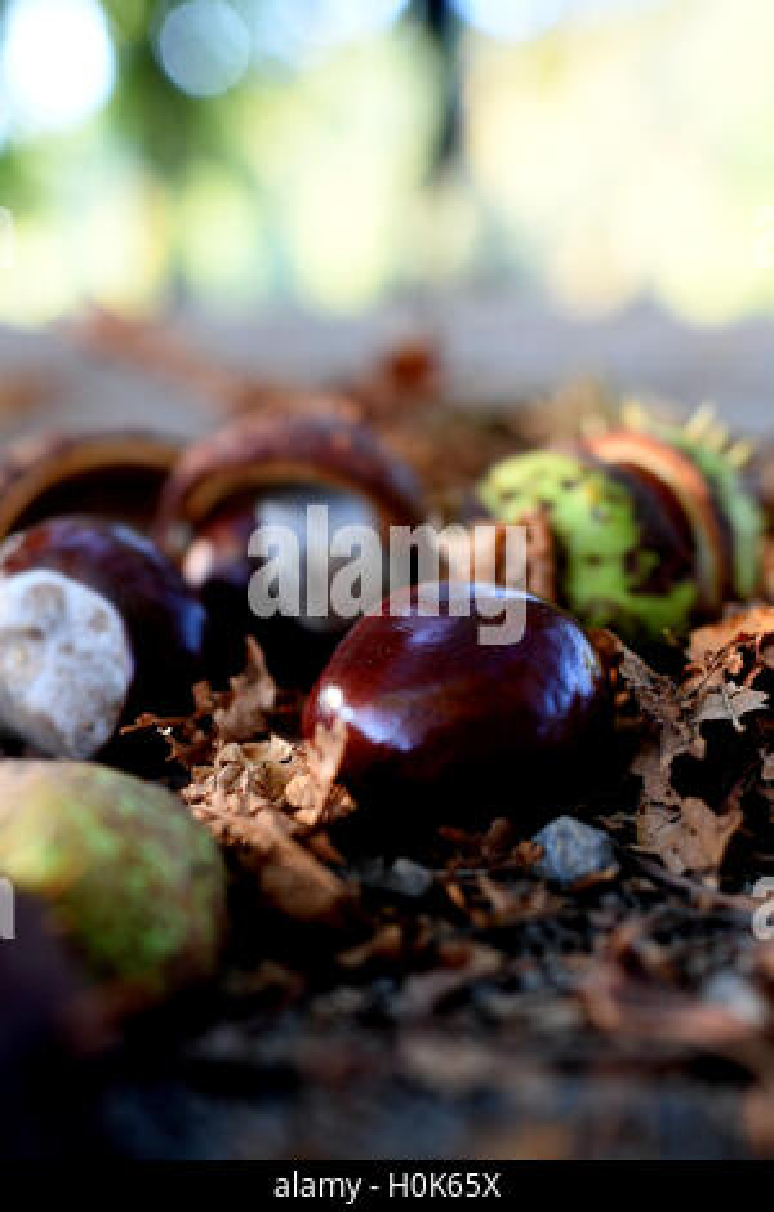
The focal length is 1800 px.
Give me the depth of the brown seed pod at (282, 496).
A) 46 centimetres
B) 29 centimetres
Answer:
B) 29 centimetres
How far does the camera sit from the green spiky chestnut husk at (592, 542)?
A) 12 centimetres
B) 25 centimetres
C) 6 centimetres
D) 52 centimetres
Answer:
B) 25 centimetres
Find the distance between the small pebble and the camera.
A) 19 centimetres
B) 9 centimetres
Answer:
A) 19 centimetres
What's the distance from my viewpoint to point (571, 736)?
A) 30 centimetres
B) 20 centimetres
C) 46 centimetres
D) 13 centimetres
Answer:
B) 20 centimetres
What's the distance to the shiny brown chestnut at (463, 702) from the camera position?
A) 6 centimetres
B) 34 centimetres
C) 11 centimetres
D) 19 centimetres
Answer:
D) 19 centimetres
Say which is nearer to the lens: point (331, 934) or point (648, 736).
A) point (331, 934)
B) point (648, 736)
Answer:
A) point (331, 934)
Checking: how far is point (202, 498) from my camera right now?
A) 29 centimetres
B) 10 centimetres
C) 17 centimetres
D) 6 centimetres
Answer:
A) 29 centimetres
